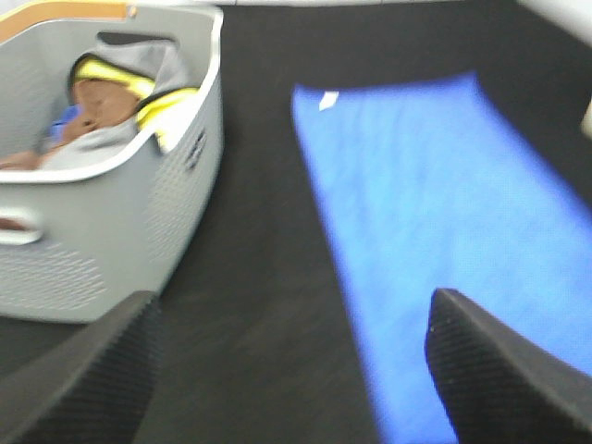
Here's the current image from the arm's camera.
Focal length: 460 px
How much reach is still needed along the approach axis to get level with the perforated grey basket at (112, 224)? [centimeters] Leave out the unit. 21.3
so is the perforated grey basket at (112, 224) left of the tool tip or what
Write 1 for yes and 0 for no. 1
